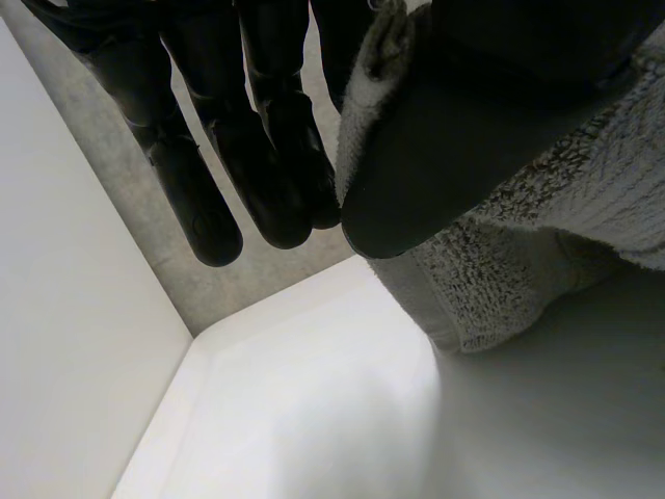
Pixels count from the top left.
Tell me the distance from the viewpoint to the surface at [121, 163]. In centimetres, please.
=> 65.1
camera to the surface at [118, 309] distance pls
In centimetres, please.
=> 53.1
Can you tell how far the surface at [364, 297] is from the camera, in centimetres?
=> 50.3
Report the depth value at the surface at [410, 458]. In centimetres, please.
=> 24.0
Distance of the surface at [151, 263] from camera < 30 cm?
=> No.
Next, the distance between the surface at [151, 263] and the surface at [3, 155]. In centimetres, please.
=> 27.1
